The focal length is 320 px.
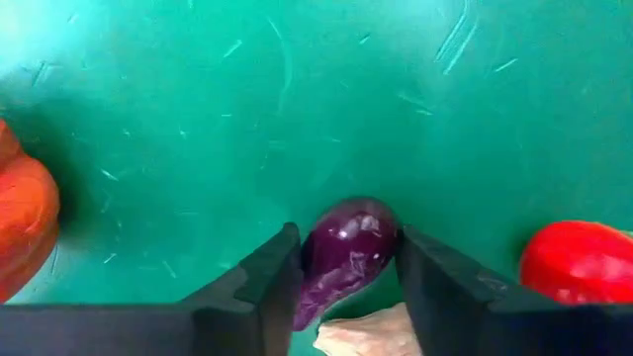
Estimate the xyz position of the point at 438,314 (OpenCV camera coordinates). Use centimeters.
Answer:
(2.8, 3.1, 7.4)

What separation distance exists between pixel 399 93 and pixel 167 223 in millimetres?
99

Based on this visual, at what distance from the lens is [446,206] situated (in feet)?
0.358

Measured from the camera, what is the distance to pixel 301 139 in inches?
4.30

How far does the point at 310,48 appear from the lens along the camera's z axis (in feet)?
0.329

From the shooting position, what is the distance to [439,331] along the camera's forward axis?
0.241 feet

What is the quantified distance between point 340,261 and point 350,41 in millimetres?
67

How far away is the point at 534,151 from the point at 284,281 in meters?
0.087

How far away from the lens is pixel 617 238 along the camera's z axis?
0.084 m

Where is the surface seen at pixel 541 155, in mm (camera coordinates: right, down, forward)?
(70, -8, 101)

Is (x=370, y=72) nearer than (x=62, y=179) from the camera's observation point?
Yes

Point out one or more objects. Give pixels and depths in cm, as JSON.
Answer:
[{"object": "purple eggplant", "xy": [348, 250], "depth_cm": 9.5}, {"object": "red pepper", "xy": [583, 261], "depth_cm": 8.4}]

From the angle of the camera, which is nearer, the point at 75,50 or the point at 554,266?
the point at 554,266

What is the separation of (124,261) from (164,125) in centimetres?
6.3

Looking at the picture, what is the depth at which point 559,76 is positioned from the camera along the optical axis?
3.69 inches

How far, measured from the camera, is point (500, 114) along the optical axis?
0.323 feet

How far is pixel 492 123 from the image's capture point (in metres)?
0.100

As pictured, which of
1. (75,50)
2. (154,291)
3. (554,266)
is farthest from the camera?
(154,291)
